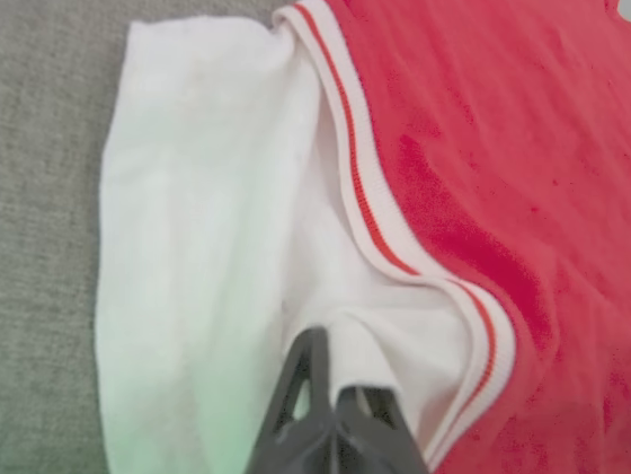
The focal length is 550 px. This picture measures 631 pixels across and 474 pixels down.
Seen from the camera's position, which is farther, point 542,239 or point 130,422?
point 542,239

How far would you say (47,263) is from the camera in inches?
4.35

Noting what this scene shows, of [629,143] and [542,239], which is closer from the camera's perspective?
[542,239]

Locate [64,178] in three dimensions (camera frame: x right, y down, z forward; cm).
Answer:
(-5.2, -1.2, 11.8)

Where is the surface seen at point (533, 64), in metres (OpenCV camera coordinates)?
(0.089, -0.070, 0.229)

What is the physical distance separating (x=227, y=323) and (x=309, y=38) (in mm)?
84

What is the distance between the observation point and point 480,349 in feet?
0.377

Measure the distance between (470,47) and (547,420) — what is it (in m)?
0.132

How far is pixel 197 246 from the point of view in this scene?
121mm

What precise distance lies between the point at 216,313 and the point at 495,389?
6.1cm

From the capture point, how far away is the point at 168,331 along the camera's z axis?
0.113 m

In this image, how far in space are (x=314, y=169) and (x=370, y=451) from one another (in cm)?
8.7

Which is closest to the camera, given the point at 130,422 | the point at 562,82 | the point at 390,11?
the point at 130,422

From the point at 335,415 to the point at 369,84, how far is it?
0.109 m

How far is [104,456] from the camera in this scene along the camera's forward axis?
10.6 cm

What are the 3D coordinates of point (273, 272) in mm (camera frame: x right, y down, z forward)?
(-9, 8, 120)

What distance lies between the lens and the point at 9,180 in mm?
112

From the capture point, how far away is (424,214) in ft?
0.499

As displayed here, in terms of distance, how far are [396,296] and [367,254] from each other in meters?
0.013

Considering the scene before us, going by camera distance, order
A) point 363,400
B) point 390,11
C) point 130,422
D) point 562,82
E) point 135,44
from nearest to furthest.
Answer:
point 363,400, point 130,422, point 135,44, point 390,11, point 562,82

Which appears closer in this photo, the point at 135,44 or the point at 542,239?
the point at 135,44

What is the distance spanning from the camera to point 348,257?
13.5 centimetres

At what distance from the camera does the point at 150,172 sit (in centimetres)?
12.3
